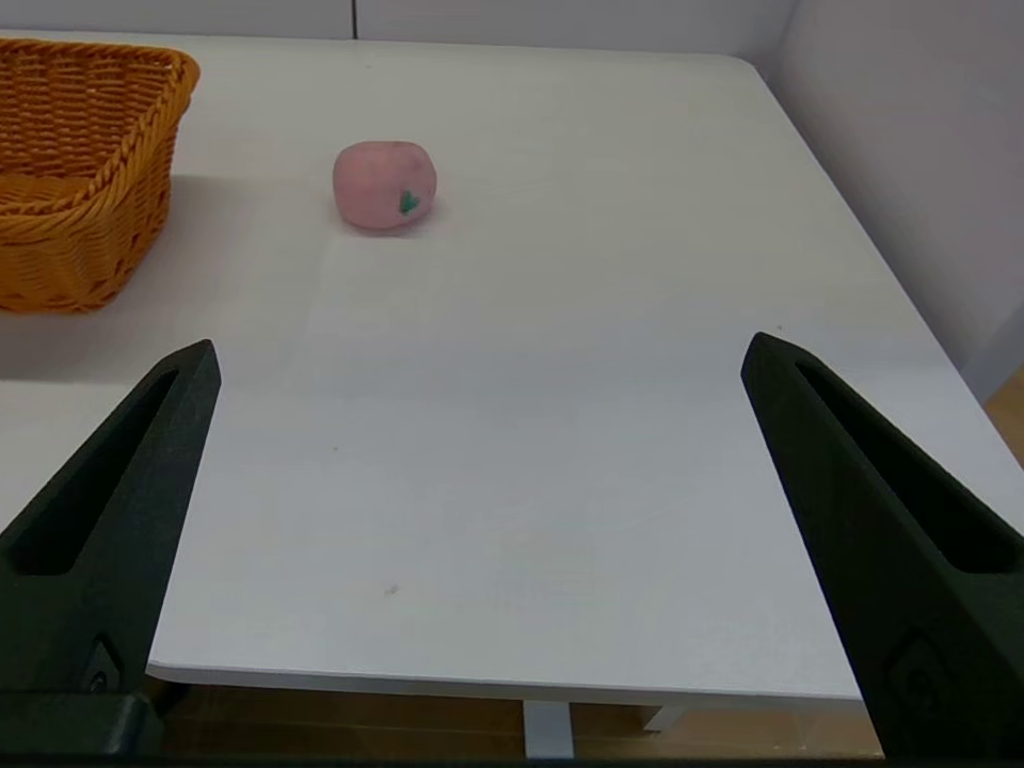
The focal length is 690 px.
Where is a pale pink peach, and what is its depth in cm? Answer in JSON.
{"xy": [384, 169], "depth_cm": 40.2}
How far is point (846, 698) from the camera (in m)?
0.240
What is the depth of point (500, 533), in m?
0.283
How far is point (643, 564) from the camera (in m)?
0.274
